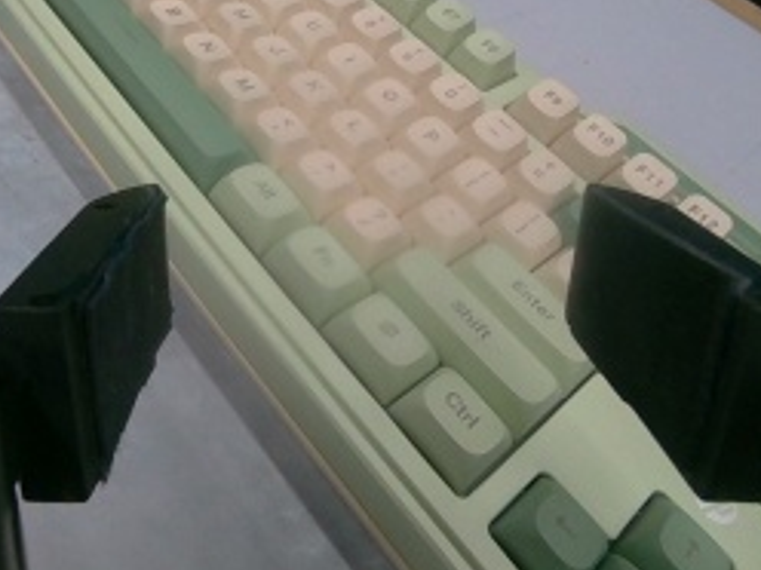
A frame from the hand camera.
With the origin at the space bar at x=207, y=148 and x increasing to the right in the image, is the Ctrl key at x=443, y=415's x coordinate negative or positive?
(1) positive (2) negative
1
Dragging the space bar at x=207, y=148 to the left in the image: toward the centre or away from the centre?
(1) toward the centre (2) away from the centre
2
